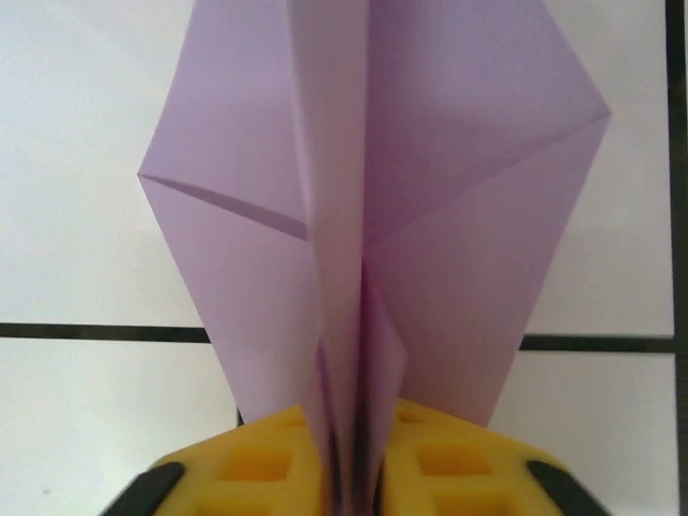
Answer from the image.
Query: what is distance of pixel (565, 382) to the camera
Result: 3.8 in
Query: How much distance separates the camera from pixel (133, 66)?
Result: 4.4 in
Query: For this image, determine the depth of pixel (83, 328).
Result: 4.4 in
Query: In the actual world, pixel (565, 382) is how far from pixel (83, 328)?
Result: 4.8 in
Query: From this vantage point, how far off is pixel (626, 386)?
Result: 3.7 in
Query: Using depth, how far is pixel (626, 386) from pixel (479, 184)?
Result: 2.2 in
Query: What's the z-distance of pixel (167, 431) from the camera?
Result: 4.3 in
